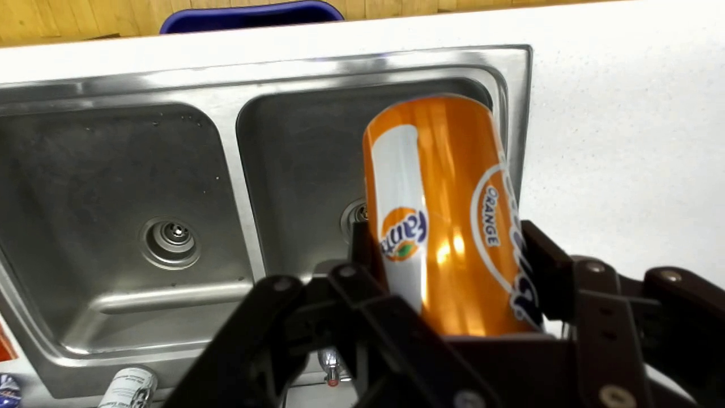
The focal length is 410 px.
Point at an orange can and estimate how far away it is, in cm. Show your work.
Position in the image: (444, 224)
Opposite edges: (373, 238), (516, 206)
Size in the image = √((516 − 373)² + (238 − 206)²) = 147 px
Actual size ≈ 5.1 cm
Depth = focal length × actual size / size in the image = 410 × 5.1 / 147 = 14.2 cm
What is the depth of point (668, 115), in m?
0.595
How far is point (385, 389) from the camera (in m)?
0.081
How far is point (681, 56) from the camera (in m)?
0.559
